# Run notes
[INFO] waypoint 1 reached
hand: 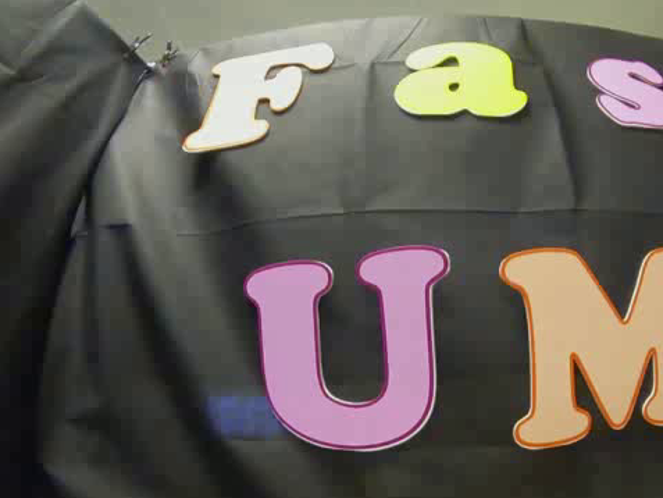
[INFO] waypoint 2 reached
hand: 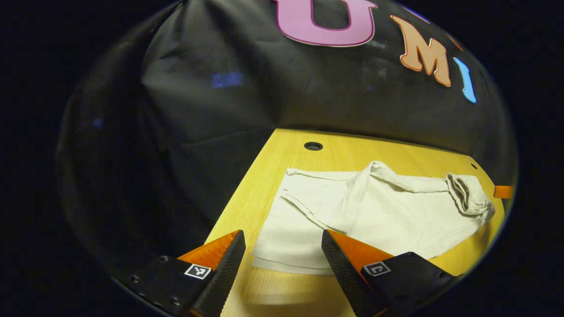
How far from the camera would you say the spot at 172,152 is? The camera is 47.7 centimeters from the spot at 172,152.
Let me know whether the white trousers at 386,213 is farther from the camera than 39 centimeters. nope
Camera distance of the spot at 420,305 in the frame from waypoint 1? Roughly 56.9 centimeters.
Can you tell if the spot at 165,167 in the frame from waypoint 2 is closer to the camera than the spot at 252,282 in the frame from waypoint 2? nope
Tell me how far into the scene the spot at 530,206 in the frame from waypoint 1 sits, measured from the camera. It's about 61.5 centimeters away.
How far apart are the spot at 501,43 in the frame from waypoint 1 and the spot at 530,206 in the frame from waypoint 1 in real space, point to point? Best guess: 47.8 centimeters.
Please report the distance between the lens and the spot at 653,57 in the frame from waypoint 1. It's 72.1 centimeters away.
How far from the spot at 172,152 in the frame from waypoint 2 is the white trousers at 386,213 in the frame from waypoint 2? 65.4 centimeters
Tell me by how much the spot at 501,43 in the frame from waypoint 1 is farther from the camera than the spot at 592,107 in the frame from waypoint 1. by 12.2 centimeters
